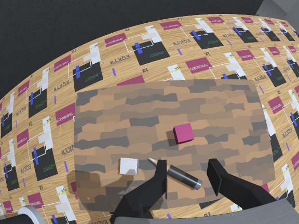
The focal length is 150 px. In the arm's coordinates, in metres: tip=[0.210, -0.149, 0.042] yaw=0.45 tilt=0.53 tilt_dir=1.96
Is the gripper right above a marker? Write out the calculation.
Marker: at (182, 175)
Going straight down, the gripper lands at: (175, 165)
Offset right in the picture ≈ 0.009 m
Offset up in the picture ≈ -0.016 m
Picture right, in the arm's axes = (cos(yaw), sin(yaw)) = (cos(0.45), sin(0.45)) = (0.900, 0.435)
Picture up, in the arm's axes = (-sin(yaw), cos(yaw)) = (-0.435, 0.900)
Move = offset right * picture right + offset up * picture up = 0.009 * (0.900, 0.435) + (-0.016) * (-0.435, 0.900) = (0.015, -0.010) m
Goal = tip + move = (0.210, -0.149) + (0.015, -0.010) = (0.225, -0.159) m
Length of the move = sqrt(0.015^2 + (-0.010)^2) = 0.018 m
Lined up (within 0.02 m)? 0.018 < 0.02, so yes
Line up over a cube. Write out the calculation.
Cube: at (183, 133)
Going straight down, the gripper lands at: (175, 165)
Offset right in the picture ≈ 0.011 m
Offset up in the picture ≈ 0.049 m
Picture right, in the arm's axes = (cos(yaw), sin(yaw)) = (cos(0.45), sin(0.45)) = (0.900, 0.435)
Picture up, in the arm's axes = (-sin(yaw), cos(yaw)) = (-0.435, 0.900)
Move = offset right * picture right + offset up * picture up = 0.011 * (0.900, 0.435) + 0.049 * (-0.435, 0.900) = (-0.011, 0.049) m
Goal = tip + move = (0.210, -0.149) + (-0.011, 0.049) = (0.199, -0.100) m
Length of the move = sqrt((-0.011)^2 + 0.049^2) = 0.050 m
Lined up before the move (within 0.02 m)? 0.050 >= 0.02, so no
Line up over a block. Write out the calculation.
Block: at (129, 166)
Going straight down, the gripper lands at: (175, 165)
Offset right in the picture ≈ -0.073 m
Offset up in the picture ≈ -0.002 m
Picture right, in the arm's axes = (cos(yaw), sin(yaw)) = (cos(0.45), sin(0.45)) = (0.900, 0.435)
Picture up, in the arm's axes = (-sin(yaw), cos(yaw)) = (-0.435, 0.900)
Move = offset right * picture right + offset up * picture up = -0.073 * (0.900, 0.435) + (-0.002) * (-0.435, 0.900) = (-0.065, -0.034) m
Goal = tip + move = (0.210, -0.149) + (-0.065, -0.034) = (0.145, -0.183) m
Length of the move = sqrt((-0.065)^2 + (-0.034)^2) = 0.073 m
Lined up before the move (within 0.02 m)? 0.073 >= 0.02, so no
